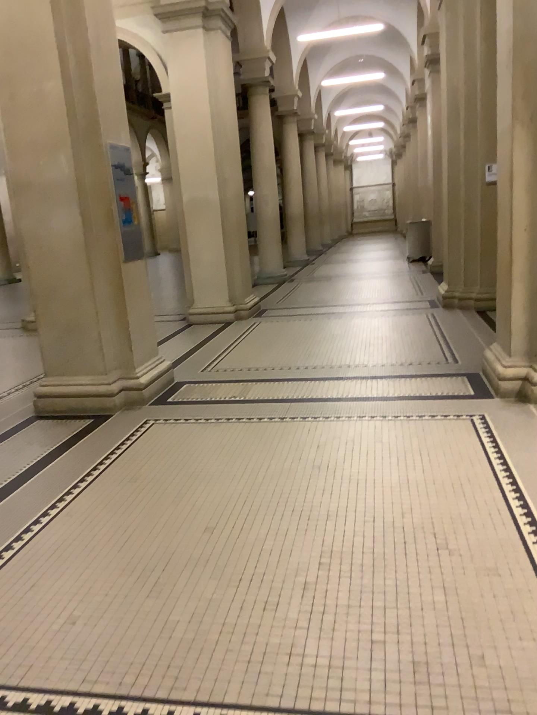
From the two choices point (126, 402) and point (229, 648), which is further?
point (126, 402)

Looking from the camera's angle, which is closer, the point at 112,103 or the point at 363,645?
the point at 363,645

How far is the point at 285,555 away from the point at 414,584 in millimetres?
545

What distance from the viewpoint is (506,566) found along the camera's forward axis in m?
2.31

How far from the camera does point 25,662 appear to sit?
2016 millimetres

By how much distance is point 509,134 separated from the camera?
406 cm

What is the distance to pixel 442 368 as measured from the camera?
4910 mm

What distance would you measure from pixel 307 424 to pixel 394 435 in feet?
2.11

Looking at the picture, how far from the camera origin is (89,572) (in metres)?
2.50

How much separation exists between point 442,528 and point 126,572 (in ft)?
4.51

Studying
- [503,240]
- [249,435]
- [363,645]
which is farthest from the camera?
[503,240]

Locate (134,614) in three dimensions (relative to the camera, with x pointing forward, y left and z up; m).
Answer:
(2.20, 0.49, -0.99)

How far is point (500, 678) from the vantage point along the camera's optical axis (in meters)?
1.77

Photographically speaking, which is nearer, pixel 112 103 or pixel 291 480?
pixel 291 480

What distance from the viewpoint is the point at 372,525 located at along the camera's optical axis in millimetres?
2689

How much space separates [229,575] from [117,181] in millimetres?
3342

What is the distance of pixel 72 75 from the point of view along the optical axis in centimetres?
435

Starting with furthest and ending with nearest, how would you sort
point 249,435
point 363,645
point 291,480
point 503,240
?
point 503,240
point 249,435
point 291,480
point 363,645

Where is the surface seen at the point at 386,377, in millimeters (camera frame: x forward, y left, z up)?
(4871, -975, -226)

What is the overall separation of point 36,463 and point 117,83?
9.59ft

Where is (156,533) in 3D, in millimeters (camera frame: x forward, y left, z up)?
(2771, 517, -860)

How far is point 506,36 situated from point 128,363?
3.66 meters

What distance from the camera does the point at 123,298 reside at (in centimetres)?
482
